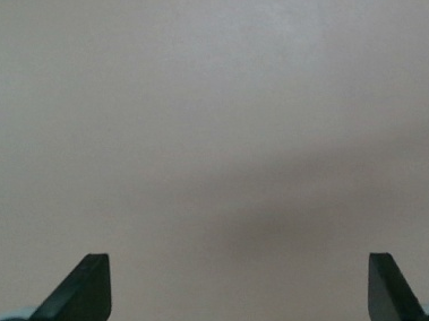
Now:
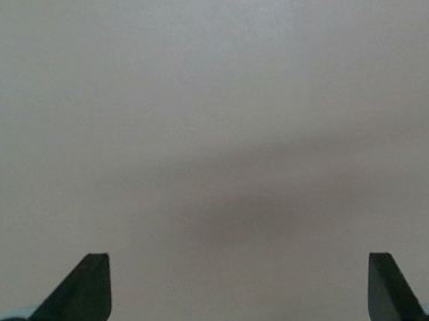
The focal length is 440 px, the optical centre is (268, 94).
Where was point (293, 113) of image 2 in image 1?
[328, 141]
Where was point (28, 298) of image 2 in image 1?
hidden
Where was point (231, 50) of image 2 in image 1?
[266, 80]
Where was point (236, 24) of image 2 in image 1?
[270, 55]
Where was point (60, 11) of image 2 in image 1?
[103, 47]
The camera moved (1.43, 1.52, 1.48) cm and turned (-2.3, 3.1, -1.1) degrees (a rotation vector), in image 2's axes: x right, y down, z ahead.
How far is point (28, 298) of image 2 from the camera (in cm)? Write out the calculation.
In image 1: hidden, so can't triangulate
Depth by eye ≈ 61.2 cm
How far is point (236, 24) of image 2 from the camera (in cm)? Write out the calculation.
In image 1: (270, 55)
Lens distortion: small
Without the rotation = (270, 55) rotated by (2.3, -3.1, 1.1) degrees = (247, 37)
Parallax in y = 37 - 24 = 13 px
Pixels from centre = 37 - 94 = -57 px
Depth = (focal length · move down - pixels from centre · move ahead) / parallax = (440 · 1.52 - (-57) · 1.48) / 13 = (668.8 - (-84.36)) / 13 = 753.16 / 13 = 57.9 cm
